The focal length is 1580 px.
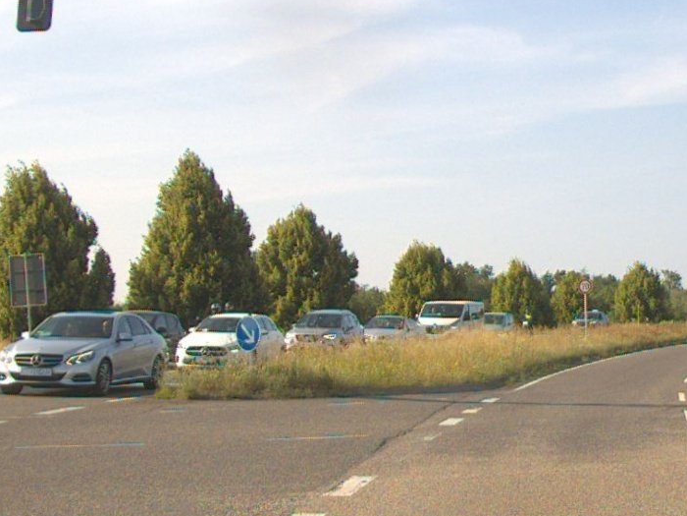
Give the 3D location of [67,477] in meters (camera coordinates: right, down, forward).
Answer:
(-2.53, 1.94, 15.24)

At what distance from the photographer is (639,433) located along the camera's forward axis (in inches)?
825

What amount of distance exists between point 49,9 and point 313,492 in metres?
17.2

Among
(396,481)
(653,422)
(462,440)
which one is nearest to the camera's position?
(396,481)

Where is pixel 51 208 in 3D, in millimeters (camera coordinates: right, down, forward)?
(-12297, -1942, 70677)

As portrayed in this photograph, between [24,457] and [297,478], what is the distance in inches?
140

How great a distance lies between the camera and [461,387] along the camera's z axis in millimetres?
31583

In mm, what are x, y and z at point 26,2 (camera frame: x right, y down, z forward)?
(-5469, -4249, 29174)

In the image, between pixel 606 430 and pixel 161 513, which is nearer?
pixel 161 513

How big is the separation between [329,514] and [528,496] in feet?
6.48

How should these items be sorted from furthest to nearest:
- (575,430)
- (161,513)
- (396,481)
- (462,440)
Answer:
(575,430) → (462,440) → (396,481) → (161,513)

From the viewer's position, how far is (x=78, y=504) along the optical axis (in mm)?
13075

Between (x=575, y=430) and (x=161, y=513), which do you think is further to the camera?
(x=575, y=430)

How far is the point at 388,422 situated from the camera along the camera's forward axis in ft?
75.7

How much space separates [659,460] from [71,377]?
14.4m

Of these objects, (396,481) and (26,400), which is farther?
(26,400)

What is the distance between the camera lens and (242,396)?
1093 inches

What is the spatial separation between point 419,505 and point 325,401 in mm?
14900

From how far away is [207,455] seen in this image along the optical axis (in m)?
17.5

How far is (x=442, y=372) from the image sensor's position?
32249 millimetres

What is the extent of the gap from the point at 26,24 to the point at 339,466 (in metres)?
15.2

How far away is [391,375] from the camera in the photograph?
30.2 meters

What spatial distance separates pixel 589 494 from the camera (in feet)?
44.6
